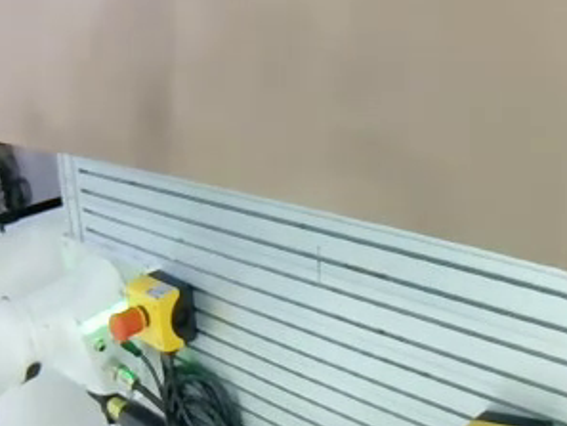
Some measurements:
From the viewpoint of this photo, the slatted metal panel at pixel 493,335 is 0.577 m away.
The camera's distance to pixel 440,109 comes out to 0.403 m.
Of pixel 510,318 and pixel 58,415, the shallower in depth is pixel 510,318.
Looking through the camera, pixel 300,71 is about 0.472 m away.
The actual distance between pixel 407,260 and pixel 300,71 is close to 0.231 m.
The range from the camera to pixel 407,260 is 0.625 m.
The 3D distance between pixel 392,199 and the slatted metal panel at pixel 493,335 comes to 0.207 m.
The camera is separated from pixel 117,113 by 0.640 m.
